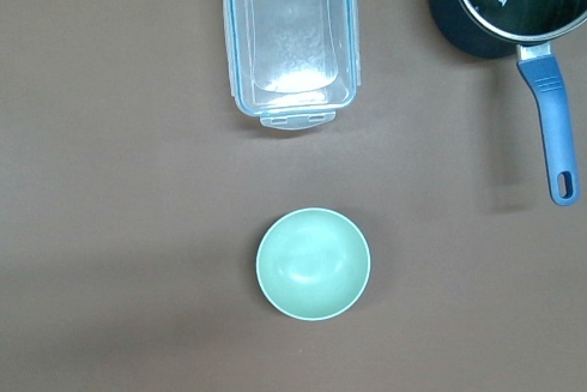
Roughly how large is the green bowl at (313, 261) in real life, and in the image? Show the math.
Actual size ≈ 13.7 cm
Edges: (256, 264), (369, 264)
Size in pixels = 369 − 256 = 113 px
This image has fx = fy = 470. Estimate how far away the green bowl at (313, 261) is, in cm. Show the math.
Distance from the camera = focal length × actual size / size in pixels = 470 × 13.7 / 113 = 57.0 cm
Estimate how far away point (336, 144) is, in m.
0.576
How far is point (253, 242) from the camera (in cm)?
59.4
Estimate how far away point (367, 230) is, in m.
0.593
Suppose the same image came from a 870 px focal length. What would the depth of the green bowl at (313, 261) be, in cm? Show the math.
Distance from the camera = focal length × actual size / size in pixels = 870 × 13.7 / 113 = 105.5 cm
